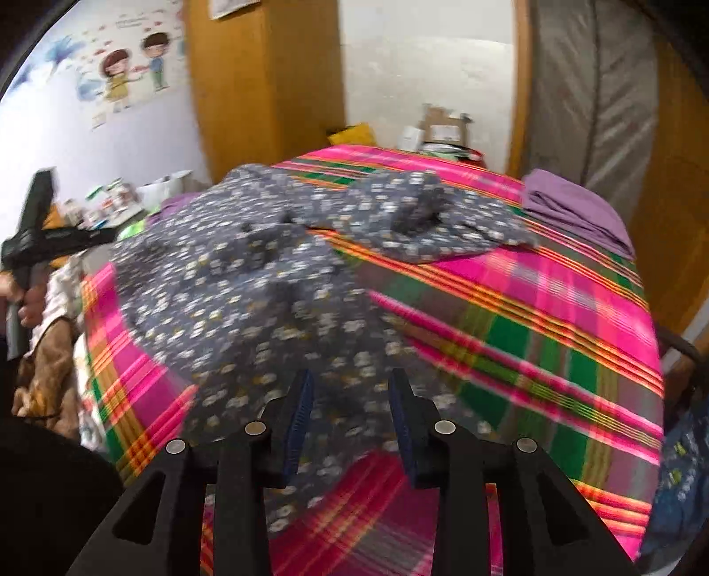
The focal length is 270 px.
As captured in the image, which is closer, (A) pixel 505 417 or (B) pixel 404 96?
(A) pixel 505 417

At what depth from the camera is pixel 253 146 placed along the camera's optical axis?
116.0 cm

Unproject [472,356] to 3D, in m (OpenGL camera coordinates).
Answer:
(0.089, -0.039, -0.189)

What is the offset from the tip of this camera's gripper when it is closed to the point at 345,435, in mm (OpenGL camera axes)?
(-5, -39, -17)

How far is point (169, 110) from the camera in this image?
111.3 cm

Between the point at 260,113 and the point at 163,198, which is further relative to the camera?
the point at 163,198

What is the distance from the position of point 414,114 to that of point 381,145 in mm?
287

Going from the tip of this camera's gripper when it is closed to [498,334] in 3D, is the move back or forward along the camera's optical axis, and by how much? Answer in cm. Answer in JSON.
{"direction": "forward", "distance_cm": 7.2}

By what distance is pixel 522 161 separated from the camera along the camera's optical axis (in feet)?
3.349

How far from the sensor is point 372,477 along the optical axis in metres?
0.132

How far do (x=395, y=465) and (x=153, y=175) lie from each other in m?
1.948

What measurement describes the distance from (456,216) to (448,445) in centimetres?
28.1

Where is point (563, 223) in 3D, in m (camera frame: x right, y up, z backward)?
(0.338, 0.131, -0.331)

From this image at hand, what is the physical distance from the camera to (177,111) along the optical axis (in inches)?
45.92

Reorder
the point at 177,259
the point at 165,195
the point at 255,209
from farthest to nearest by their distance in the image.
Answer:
the point at 165,195, the point at 255,209, the point at 177,259

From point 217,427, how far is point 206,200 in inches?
17.72

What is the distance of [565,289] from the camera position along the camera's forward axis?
0.760 feet

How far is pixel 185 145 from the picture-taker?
1.348 meters

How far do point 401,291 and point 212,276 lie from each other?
0.189 meters

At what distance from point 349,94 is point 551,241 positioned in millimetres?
1543

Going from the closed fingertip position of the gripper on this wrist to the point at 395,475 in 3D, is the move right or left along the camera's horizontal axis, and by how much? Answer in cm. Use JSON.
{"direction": "right", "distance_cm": 2.2}

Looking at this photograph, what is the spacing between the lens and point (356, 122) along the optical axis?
54.63 inches

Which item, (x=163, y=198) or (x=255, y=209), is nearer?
(x=255, y=209)

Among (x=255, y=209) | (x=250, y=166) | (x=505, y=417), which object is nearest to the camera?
(x=505, y=417)

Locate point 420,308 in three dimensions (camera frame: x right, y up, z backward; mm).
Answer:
(57, -4, -227)

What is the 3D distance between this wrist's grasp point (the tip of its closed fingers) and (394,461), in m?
0.058

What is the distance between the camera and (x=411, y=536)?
10.4 centimetres
